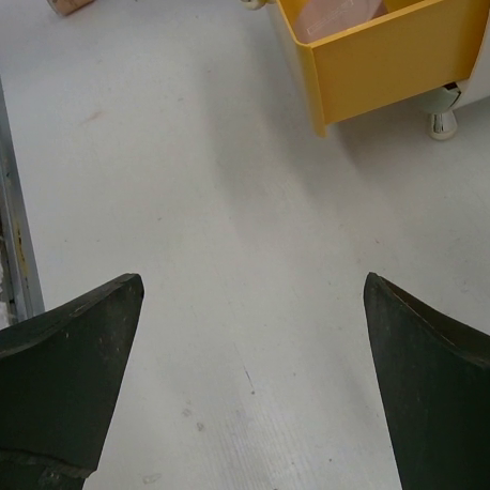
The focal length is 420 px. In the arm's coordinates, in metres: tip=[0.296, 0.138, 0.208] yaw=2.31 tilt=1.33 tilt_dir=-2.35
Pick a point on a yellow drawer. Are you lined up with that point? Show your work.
Yellow drawer: at (420, 48)
Where the gripper would land if it went straight down: (311, 366)
Offset right in the image ≈ 0.084 m
Offset up in the image ≈ 0.148 m
Image right, in the arm's axes = (cos(yaw), sin(yaw)) = (cos(2.31), sin(2.31)) = (-0.674, 0.739)
Image up, in the arm's axes = (-sin(yaw), cos(yaw)) = (-0.739, -0.674)
Move = offset right × image right + offset up × image up = 0.084 × (-0.674, 0.739) + 0.148 × (-0.739, -0.674) = (-0.166, -0.038) m
Target = tip + move = (0.296, 0.138) + (-0.166, -0.038) = (0.130, 0.100) m
Length of the move = √((-0.166)² + (-0.038)²) = 0.170 m
Lined up (within 0.02 m)? 0.170 ≥ 0.02, so no
